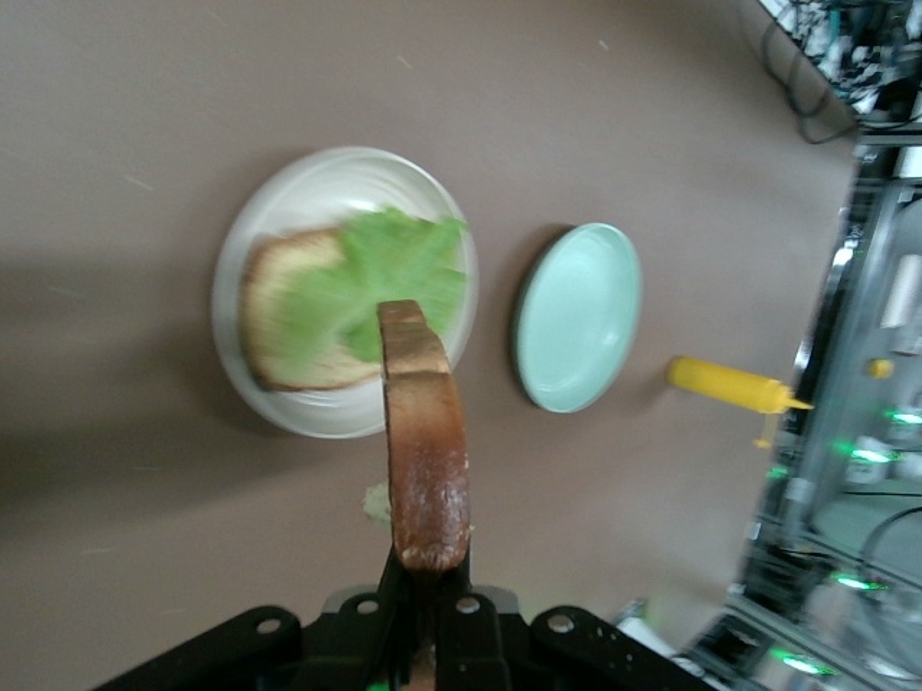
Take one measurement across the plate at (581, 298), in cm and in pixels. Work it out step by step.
True span ≈ 19.9 cm
Opposite edges: (554, 410), (601, 223)
Span in pixels = √((601 − 554)² + (410 − 223)²) = 193 px
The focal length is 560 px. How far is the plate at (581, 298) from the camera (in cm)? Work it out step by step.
Depth = focal length × true span ÷ span in pixels = 560 × 19.9 ÷ 193 = 57.7 cm
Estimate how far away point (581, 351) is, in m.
0.629
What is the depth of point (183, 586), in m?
0.375
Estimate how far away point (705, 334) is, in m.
0.883
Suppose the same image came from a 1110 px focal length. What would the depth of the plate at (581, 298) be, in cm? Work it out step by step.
Depth = focal length × true span ÷ span in pixels = 1110 × 19.9 ÷ 193 = 114.5 cm
